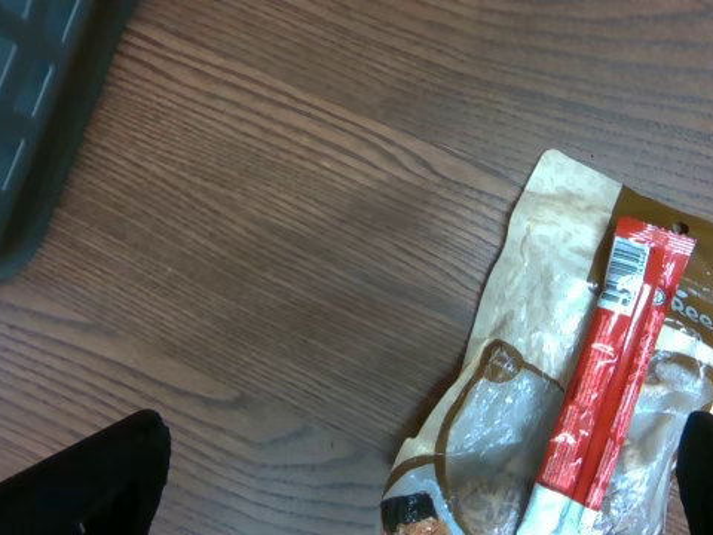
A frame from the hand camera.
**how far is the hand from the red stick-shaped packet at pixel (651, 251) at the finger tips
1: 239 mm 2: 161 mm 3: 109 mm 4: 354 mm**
2

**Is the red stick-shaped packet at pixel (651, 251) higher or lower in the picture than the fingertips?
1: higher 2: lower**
1

